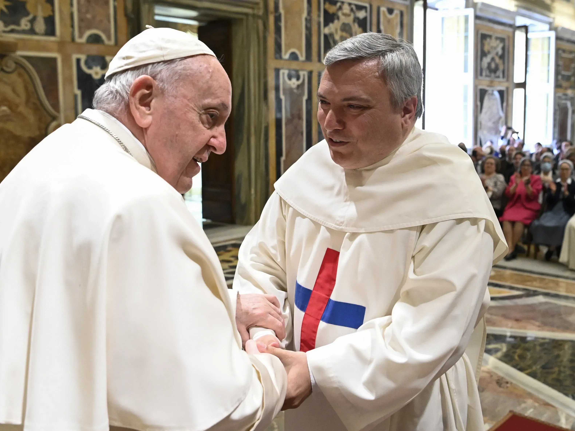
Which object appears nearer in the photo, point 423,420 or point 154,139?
point 154,139

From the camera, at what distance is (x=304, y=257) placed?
78.7 inches

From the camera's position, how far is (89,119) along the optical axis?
53.3 inches

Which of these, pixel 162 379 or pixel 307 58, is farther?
pixel 307 58

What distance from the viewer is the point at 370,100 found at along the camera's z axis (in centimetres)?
177

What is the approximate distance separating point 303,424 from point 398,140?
985 mm

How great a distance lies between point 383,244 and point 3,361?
43.4 inches

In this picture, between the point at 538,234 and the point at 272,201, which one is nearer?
the point at 272,201

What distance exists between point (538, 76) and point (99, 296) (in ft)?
62.8

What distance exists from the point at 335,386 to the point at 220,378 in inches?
22.8

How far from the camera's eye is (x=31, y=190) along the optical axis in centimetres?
117

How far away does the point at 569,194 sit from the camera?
775 cm

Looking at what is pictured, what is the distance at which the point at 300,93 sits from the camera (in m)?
9.68

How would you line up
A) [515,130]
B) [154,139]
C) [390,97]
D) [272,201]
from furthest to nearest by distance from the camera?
[515,130], [272,201], [390,97], [154,139]

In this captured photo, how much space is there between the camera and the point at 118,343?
112 centimetres

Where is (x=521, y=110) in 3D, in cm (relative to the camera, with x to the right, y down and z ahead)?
(653, -294, 1650)

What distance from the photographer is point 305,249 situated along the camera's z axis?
6.56 feet

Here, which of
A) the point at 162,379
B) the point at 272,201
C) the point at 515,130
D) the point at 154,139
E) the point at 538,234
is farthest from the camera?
the point at 515,130

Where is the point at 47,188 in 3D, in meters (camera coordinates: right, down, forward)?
(-0.47, -0.05, 1.15)

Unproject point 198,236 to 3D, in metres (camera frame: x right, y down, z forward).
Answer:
(-0.18, 0.04, 1.20)

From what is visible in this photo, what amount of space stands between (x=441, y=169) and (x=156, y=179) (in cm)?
97

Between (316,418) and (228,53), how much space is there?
795 centimetres

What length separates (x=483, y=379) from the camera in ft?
13.0
